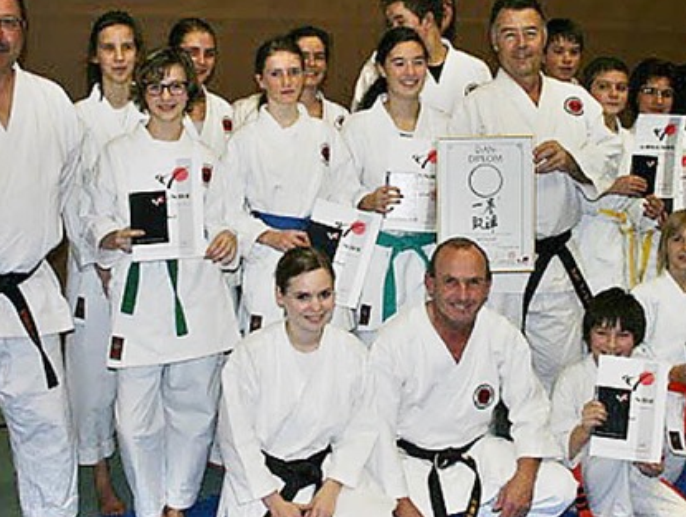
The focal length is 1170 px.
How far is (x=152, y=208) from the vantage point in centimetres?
382

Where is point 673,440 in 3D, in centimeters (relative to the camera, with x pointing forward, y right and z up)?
(411, 115, -63)

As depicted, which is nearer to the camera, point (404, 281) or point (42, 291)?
point (42, 291)

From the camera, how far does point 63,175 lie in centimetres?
372

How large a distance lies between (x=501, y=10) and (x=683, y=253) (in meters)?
1.11

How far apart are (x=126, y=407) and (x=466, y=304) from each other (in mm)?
1195

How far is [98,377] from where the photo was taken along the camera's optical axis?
4.28m

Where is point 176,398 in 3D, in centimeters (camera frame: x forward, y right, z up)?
(405, -57, -48)

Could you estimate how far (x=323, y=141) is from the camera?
13.9 ft

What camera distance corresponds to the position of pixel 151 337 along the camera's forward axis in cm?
390

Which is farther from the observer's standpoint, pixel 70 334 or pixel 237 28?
pixel 237 28

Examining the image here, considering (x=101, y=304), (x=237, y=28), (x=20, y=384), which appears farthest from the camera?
(x=237, y=28)

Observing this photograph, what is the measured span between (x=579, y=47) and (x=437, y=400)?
76.5 inches

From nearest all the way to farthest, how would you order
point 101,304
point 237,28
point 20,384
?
point 20,384
point 101,304
point 237,28

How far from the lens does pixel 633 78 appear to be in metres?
5.13

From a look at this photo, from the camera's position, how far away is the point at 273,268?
4.22 m

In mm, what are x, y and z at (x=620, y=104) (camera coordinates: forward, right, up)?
(4868, 1155, 639)

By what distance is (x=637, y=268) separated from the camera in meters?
4.83

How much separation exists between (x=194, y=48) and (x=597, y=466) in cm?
214

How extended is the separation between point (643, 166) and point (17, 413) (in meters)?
2.57

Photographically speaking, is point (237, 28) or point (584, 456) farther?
point (237, 28)

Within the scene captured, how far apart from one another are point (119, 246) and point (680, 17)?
204 inches

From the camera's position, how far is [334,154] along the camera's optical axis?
14.0ft
